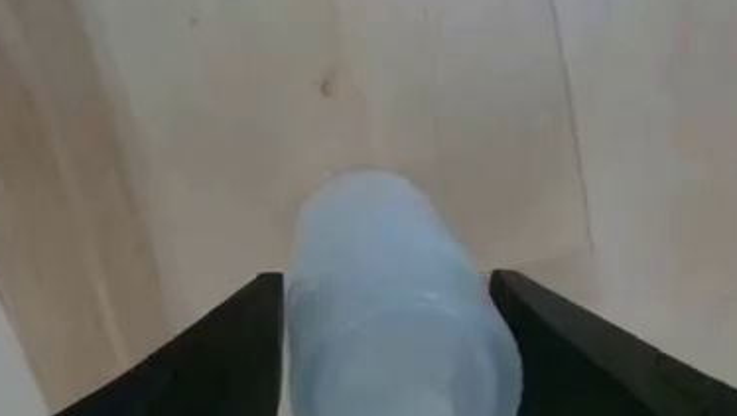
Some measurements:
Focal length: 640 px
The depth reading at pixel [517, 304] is 0.093 metres.
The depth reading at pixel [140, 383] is 0.066 metres.
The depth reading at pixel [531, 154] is 0.145 metres.
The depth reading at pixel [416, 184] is 0.144 metres.
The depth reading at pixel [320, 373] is 0.078 metres.
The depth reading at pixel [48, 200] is 0.136 metres.
